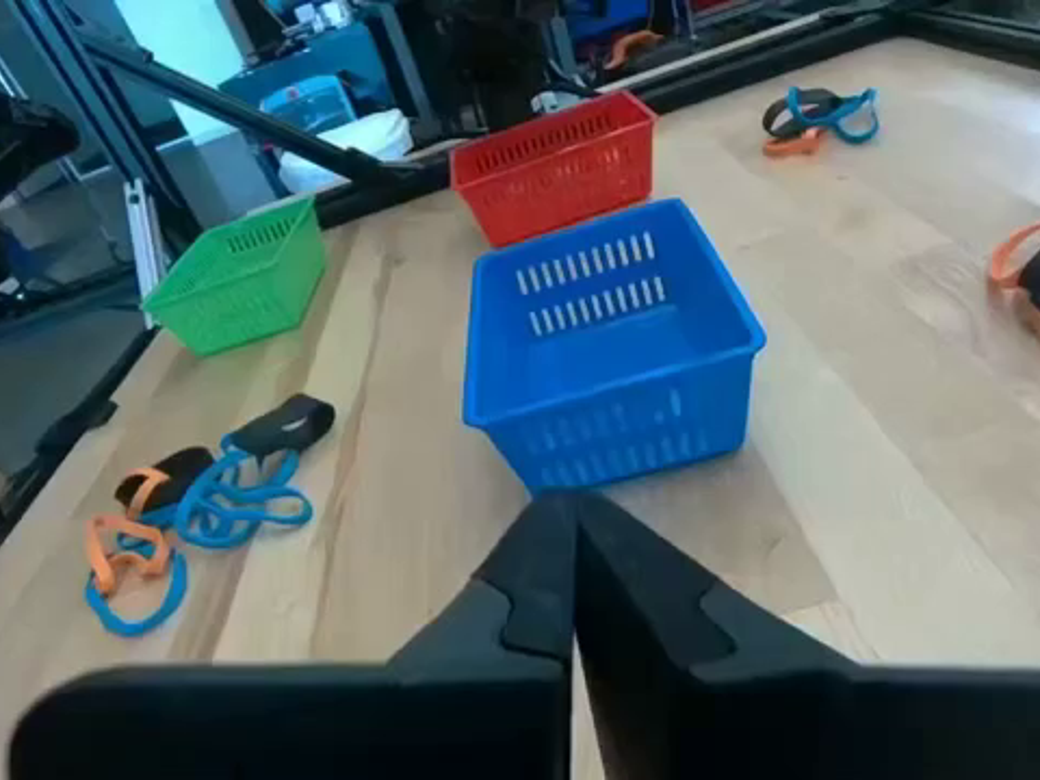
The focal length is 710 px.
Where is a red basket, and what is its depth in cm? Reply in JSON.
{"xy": [553, 172], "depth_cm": 49.5}
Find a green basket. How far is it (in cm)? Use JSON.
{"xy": [235, 293], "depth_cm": 50.8}
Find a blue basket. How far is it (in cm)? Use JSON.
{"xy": [616, 332], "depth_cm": 38.2}
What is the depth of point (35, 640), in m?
0.333
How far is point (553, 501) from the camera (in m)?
0.098
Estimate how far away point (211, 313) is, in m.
0.518
